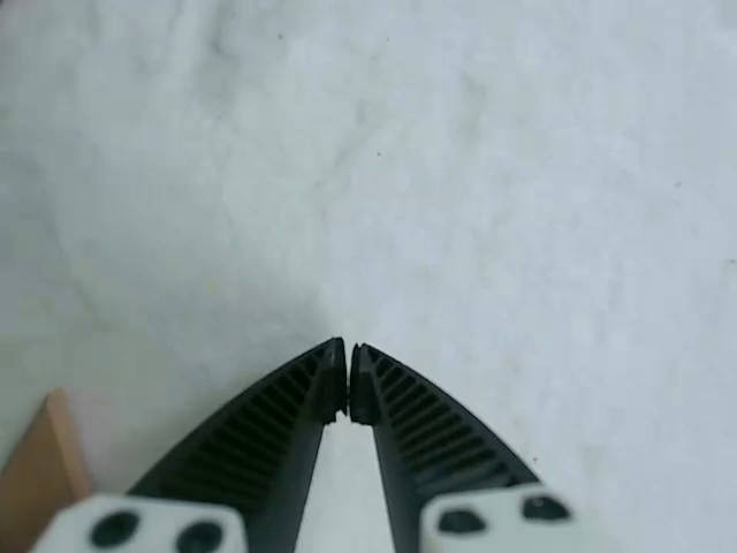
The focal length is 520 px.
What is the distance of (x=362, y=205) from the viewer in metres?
0.132

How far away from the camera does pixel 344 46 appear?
0.134 meters

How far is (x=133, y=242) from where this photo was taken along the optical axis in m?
0.121

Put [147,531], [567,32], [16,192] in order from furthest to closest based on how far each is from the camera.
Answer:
[567,32] > [16,192] > [147,531]

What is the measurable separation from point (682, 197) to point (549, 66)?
55mm

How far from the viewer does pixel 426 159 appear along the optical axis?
0.137 meters

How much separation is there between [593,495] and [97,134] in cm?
15.4

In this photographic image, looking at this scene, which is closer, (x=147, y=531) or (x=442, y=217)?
(x=147, y=531)

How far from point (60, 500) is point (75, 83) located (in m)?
0.092

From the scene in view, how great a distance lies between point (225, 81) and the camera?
0.127m

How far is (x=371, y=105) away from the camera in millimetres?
135

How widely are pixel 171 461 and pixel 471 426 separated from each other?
53mm

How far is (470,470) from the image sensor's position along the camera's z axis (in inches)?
3.38

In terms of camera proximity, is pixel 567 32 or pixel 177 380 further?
pixel 567 32

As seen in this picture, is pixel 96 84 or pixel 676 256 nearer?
pixel 96 84

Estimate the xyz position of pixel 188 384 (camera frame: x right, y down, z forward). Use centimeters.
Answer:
(-4.5, 2.5, 12.2)

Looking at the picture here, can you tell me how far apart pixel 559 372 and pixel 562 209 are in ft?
0.147

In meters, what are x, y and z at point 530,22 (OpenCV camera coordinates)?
(0.042, -0.071, 0.146)

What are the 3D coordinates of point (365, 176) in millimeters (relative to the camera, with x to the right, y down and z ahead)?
(-4, -26, 133)

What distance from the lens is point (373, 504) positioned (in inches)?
5.09

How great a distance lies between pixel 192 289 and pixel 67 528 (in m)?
0.061

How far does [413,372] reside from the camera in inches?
4.36

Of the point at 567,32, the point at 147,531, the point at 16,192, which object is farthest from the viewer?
the point at 567,32
